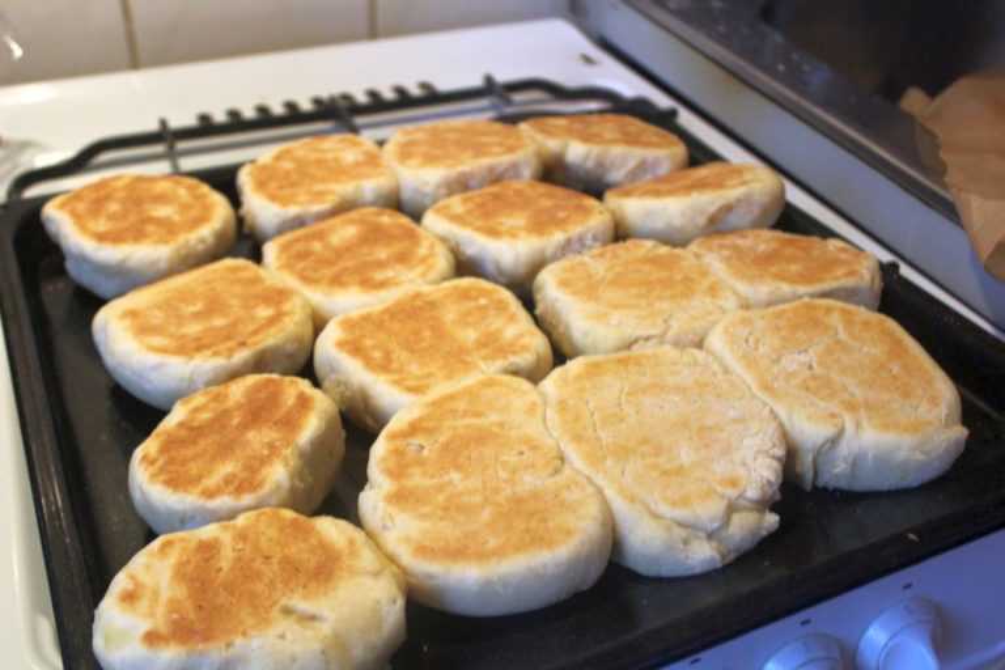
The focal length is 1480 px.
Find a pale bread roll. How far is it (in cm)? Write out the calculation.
Location: (847, 393)
Edge pixels: (726, 317), (952, 463)
Size in the image = √((952 - 726)² + (463 - 317)²) = 269 px
Actual size ≈ 9.5 cm
Depth = focal length · actual size / size in the image = 1480 · 9.5 / 269 = 52.3 cm
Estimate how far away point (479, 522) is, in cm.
46.9
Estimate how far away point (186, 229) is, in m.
0.597
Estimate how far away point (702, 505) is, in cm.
47.7
